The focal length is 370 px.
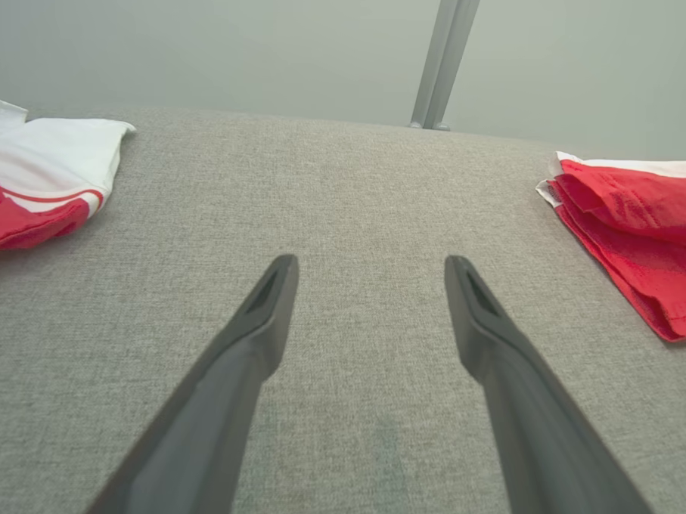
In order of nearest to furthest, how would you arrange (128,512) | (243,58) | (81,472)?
(128,512) → (81,472) → (243,58)

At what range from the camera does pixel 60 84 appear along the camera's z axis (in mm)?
543

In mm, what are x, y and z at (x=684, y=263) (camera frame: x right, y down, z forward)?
(225, 5, 227)

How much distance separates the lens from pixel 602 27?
1.996ft

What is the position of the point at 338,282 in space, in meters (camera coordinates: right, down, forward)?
(-0.002, 0.013, 0.190)

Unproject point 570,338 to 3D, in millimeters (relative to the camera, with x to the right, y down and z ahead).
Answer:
(117, 42, 184)

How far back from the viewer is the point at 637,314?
0.202m

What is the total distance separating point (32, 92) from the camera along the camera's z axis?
541 mm

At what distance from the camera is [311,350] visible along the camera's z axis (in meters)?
0.162

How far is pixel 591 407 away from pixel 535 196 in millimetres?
175

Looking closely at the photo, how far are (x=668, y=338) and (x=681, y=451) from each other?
0.217 feet

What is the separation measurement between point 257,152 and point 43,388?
19.4 centimetres

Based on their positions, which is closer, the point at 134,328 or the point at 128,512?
the point at 128,512

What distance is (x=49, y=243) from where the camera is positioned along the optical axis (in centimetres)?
18.4

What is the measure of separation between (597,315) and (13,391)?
269 mm

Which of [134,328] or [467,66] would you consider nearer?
[134,328]

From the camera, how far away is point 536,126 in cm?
72.4

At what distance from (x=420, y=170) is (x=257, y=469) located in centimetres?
23.3

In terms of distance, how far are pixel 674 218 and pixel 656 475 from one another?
0.511 feet

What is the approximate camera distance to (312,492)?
126mm

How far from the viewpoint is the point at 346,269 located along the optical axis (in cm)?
19.8

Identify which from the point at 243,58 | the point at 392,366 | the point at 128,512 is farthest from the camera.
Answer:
the point at 243,58
